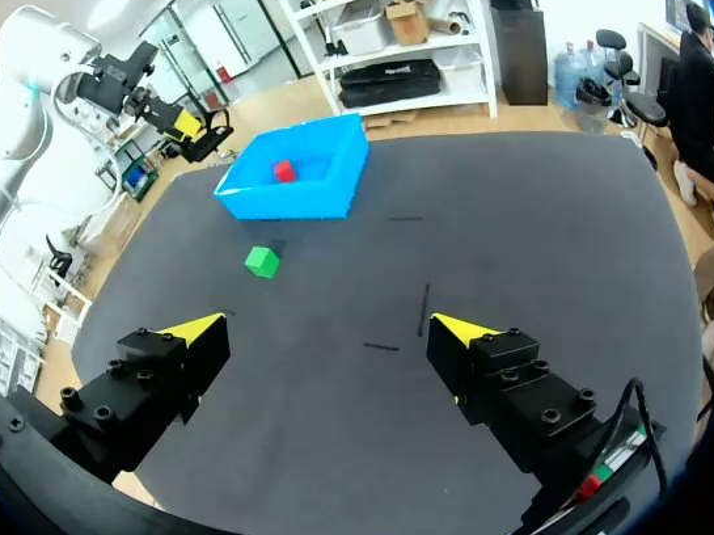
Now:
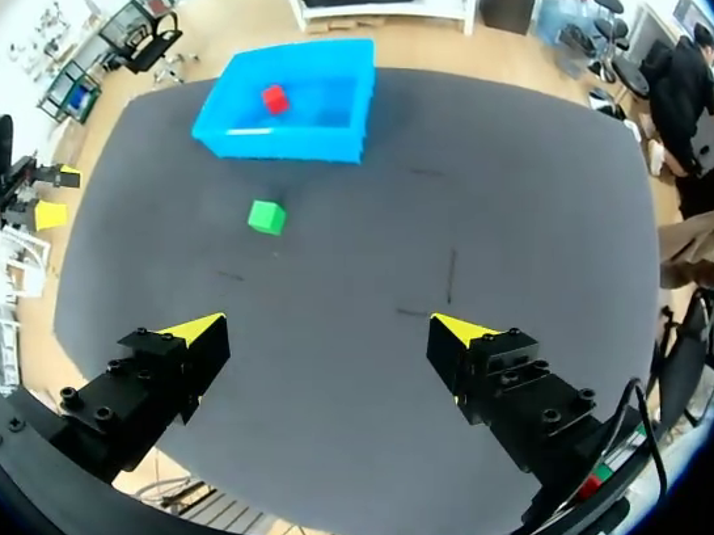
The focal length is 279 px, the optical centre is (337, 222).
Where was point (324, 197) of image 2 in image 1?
[314, 246]
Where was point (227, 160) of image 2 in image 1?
[242, 222]
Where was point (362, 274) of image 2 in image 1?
[337, 310]
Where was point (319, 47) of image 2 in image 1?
[323, 124]
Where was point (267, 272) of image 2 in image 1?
[256, 309]
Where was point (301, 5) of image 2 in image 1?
[340, 106]
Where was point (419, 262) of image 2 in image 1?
[393, 298]
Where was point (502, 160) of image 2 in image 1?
[484, 196]
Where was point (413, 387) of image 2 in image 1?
[378, 429]
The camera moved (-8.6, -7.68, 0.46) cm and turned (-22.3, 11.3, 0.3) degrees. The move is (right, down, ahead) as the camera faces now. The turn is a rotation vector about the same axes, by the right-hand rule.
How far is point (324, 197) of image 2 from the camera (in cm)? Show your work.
Same point in image 1: (314, 246)
Lens distortion: small
With the camera's turn undone = (314, 246) rotated by (22.3, -11.3, -0.3) degrees = (254, 133)
Parallax in x = 254 − 324 = -70 px
Pixels from centre = 254 − 337 = -83 px
Depth = (focal length × move right − pixels from centre × move ahead) / parallax = (279 × (-8.6) − (-83) × 0.46) / (-70) = (-2399.4 − (-38.18)) / (-70) = -2361.22 / (-70) = 33.7 cm
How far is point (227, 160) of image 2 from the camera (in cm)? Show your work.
Same point in image 1: (242, 222)
Lens distortion: too large to triangulate
Depth by eye ≈ 38.6 cm
